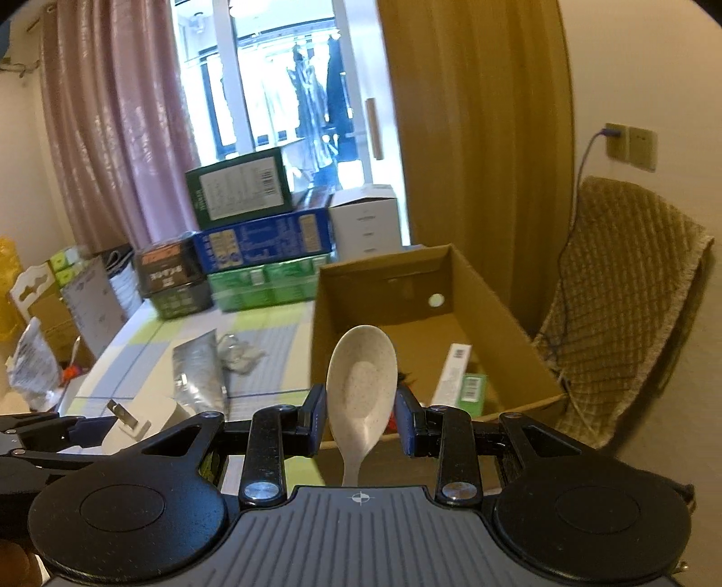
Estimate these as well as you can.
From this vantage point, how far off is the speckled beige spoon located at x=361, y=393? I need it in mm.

146 mm.

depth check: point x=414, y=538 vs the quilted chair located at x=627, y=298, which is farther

The quilted chair located at x=627, y=298.

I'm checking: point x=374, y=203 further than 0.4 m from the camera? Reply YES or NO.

YES.

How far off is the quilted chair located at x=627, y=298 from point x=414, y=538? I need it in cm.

78.1 cm.

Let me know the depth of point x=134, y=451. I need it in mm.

61 mm.

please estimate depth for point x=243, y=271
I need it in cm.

66.0 cm.

